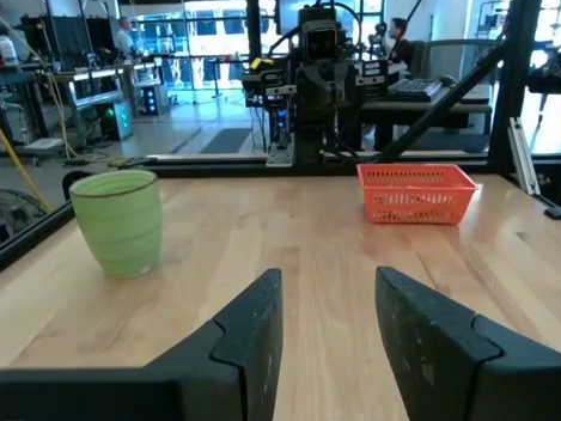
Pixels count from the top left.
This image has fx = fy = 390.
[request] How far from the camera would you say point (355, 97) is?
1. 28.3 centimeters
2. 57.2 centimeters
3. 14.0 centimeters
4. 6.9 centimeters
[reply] 2
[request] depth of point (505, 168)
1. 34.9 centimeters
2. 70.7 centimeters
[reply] 2
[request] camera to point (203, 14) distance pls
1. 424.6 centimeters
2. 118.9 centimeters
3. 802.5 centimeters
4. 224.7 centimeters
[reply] 1
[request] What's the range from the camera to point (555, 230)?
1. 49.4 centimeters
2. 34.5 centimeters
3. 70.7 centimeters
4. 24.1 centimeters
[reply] 1
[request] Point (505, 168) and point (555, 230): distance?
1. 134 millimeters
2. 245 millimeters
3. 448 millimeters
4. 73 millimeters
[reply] 2
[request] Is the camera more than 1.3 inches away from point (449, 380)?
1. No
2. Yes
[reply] 2
